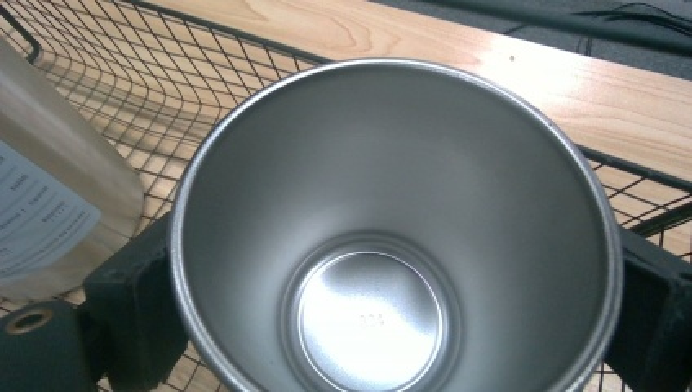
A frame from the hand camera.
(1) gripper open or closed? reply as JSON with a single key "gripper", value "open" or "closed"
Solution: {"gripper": "open"}
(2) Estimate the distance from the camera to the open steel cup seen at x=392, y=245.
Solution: 12 cm
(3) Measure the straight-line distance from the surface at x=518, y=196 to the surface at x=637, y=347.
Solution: 4 cm
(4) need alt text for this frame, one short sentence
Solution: Wrist-camera view into an empty metal cup between dark gripper fingers, with a wire basket and a labelled container nearby.
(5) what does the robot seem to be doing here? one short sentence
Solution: It seems to be picking up or placing a metal cup at a wire basket.
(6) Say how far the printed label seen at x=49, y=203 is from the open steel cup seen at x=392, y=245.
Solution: 13 cm
